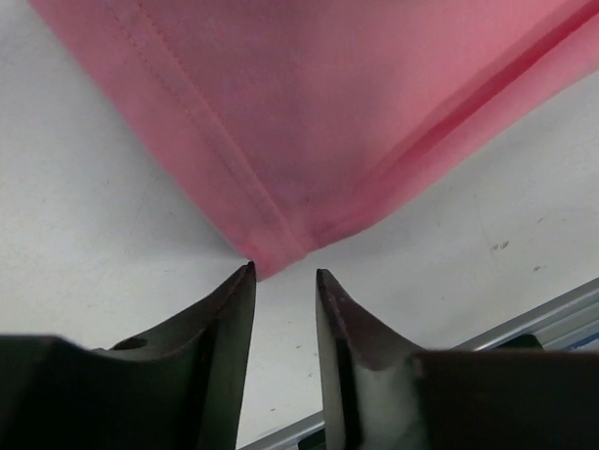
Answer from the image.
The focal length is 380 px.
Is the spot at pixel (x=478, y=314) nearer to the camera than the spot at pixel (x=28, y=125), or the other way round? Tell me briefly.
The spot at pixel (x=28, y=125), it seems.
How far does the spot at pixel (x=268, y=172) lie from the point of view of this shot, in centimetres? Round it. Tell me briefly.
Roughly 13 centimeters.
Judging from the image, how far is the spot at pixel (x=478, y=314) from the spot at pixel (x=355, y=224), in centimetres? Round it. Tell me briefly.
approx 13 centimeters
